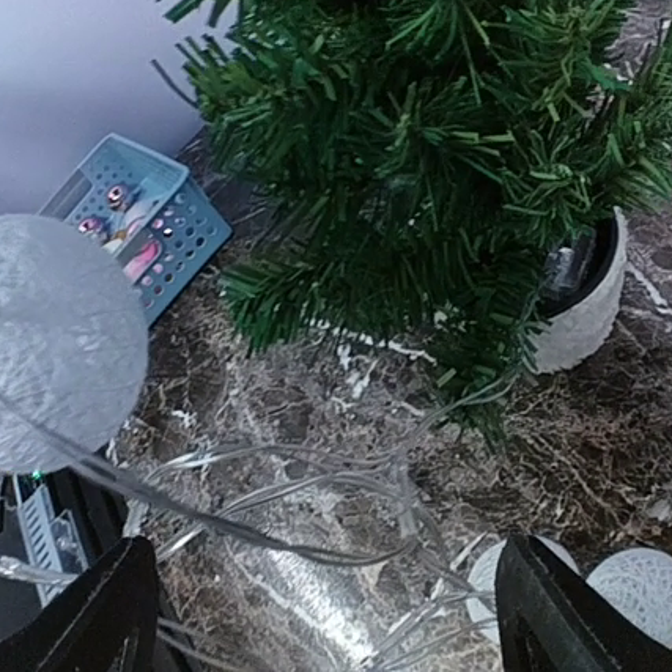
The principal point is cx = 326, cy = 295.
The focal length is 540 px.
Where does the white ball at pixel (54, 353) lie, in cm, relative to the point between the gripper's closed fingertips? Use camera axes x right, y down, z forward.
(-4.2, -4.3, -1.8)
If the gripper had to move its fingertip point to the tree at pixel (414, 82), what x, y, z displacement in cm along the camera axes (x right, y down, z forward) would that be?
(2.0, -10.0, 2.0)
